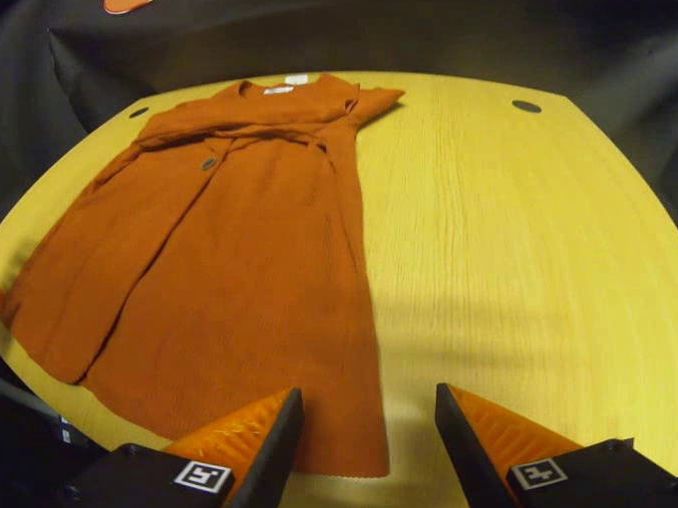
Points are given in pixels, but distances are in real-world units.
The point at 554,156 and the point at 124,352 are 51.1 centimeters apart.
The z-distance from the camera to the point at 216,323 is 20.4 centimeters.
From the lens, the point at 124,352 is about 18.8 centimeters away.
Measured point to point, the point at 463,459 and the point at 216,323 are 17.6 centimeters apart.
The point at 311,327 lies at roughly 19.9 centimeters from the camera.
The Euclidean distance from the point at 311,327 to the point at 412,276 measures 8.2 centimeters.
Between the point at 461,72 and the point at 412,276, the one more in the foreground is the point at 412,276.
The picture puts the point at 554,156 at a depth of 32.5 centimeters.
